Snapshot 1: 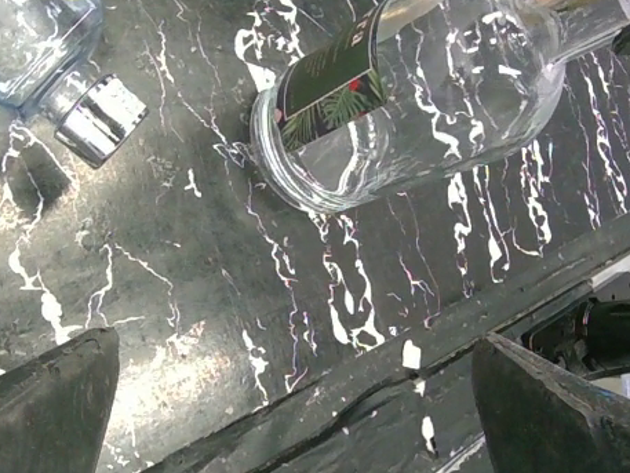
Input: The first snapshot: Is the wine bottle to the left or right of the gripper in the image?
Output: right
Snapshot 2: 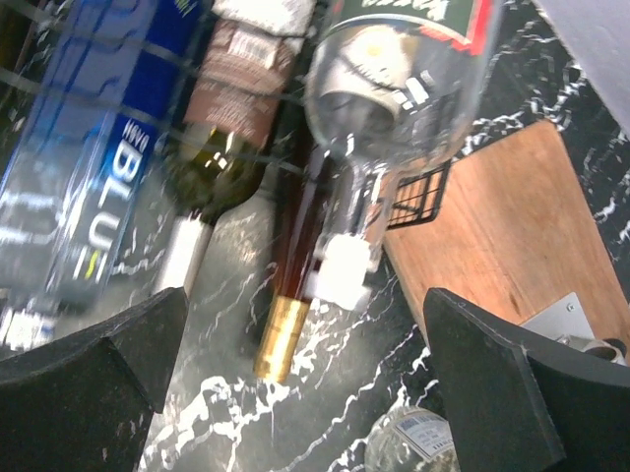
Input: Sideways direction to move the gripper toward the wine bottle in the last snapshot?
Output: left
